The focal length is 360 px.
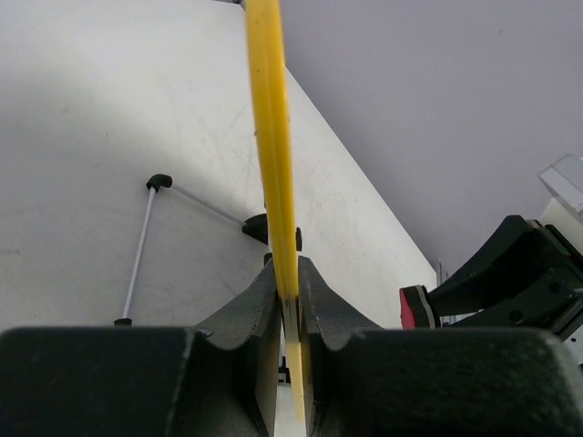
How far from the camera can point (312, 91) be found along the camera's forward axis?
2.513ft

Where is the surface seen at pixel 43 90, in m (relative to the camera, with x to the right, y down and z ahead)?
(-0.194, -0.103, 0.273)

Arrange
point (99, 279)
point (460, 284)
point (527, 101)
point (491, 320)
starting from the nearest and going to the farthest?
point (99, 279), point (491, 320), point (460, 284), point (527, 101)

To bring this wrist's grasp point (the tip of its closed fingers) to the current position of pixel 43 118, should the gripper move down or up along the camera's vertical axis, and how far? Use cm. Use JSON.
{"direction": "up", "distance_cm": 9.5}

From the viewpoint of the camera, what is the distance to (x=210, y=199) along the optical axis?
1.179 feet

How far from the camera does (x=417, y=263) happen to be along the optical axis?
744mm

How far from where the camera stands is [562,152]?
67.2 cm

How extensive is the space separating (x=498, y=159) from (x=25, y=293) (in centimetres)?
78.3

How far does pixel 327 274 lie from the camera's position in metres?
0.457

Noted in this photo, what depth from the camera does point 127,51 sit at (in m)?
0.372

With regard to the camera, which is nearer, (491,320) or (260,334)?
(260,334)

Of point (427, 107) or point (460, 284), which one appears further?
point (427, 107)

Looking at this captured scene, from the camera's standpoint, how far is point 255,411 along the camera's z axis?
0.071 m

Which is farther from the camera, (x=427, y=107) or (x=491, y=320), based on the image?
(x=427, y=107)

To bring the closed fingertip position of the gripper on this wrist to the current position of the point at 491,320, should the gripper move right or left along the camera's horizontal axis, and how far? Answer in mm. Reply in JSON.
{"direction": "right", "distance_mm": 150}

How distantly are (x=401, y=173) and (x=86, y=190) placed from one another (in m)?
0.663

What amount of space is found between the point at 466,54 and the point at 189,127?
1.794 ft

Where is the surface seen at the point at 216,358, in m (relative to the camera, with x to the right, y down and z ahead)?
(-0.009, 0.016, 0.043)

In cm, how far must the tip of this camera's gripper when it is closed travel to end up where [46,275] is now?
16.3

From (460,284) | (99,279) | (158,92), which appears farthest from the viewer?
(158,92)

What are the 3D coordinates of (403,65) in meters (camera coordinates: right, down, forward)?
(0.214, -0.310, 0.692)

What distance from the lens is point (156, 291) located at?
26.5cm

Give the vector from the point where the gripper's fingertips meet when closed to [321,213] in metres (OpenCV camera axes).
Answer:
(0.042, -0.033, 0.376)

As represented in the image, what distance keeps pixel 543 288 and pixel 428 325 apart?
8.1 centimetres

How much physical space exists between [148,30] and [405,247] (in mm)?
582

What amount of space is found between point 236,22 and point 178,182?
439 millimetres

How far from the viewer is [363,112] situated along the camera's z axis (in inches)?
29.73
